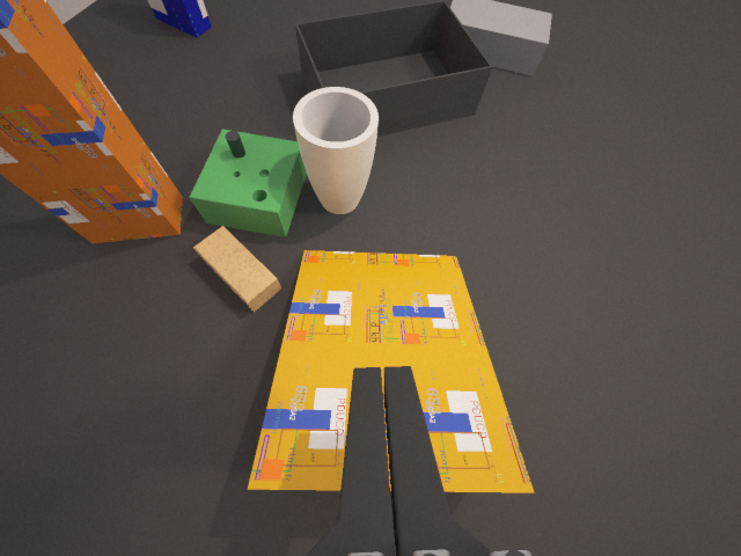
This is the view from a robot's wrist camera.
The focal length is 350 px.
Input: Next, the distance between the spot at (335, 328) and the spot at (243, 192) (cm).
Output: 11.4 centimeters.
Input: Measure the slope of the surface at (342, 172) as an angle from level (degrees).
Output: 87°.
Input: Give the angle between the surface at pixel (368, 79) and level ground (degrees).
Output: 0°.
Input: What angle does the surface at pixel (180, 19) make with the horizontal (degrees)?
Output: 90°.
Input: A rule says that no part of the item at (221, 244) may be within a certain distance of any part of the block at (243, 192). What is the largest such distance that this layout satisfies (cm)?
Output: 0.9 centimeters.
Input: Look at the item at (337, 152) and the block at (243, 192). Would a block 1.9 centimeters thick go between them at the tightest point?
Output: No.
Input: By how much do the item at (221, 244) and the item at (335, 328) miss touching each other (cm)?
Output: 1.2 centimeters.
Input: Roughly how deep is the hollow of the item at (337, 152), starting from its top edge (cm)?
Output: 7.1 centimeters.
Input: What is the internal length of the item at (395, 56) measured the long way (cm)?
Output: 13.4 centimeters.
